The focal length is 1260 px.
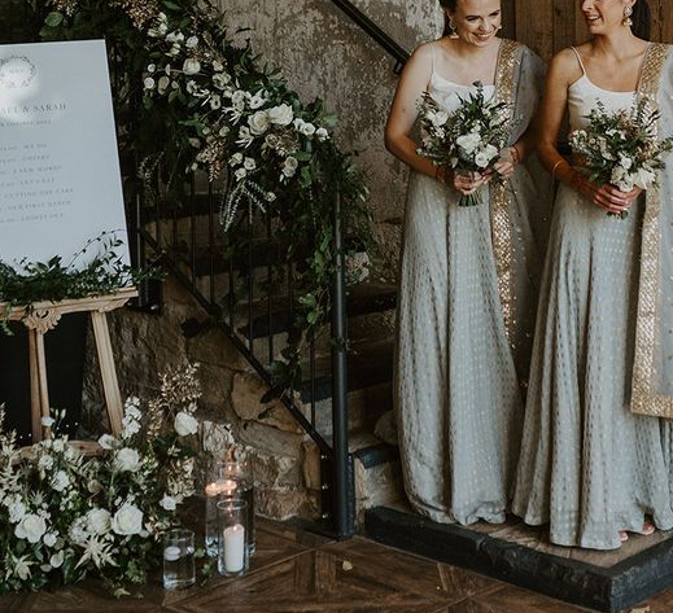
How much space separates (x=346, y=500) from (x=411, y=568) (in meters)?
0.38

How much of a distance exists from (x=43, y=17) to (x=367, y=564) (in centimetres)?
240

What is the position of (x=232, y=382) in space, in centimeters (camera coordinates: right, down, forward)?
(-36, 27, 440)

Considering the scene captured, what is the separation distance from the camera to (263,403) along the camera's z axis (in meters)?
4.20

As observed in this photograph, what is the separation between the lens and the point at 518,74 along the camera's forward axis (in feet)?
12.3

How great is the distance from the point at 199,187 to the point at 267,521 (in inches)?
71.1

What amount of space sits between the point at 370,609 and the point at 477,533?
1.56ft

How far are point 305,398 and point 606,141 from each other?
142 cm

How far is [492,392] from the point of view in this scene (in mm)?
3827

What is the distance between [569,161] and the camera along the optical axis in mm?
3816

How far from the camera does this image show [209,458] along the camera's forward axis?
4505 mm

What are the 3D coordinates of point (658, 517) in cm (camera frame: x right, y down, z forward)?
(93, 61, 364)

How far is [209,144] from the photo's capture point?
4064 millimetres

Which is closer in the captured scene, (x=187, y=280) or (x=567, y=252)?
(x=567, y=252)

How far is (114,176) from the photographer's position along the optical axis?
152 inches

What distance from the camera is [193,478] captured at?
14.9 feet

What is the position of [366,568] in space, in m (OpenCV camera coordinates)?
(0.09, 0.77, 3.72)

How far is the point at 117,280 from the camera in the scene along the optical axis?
3.83m

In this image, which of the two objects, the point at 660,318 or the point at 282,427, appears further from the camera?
the point at 282,427

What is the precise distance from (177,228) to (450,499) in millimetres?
1623
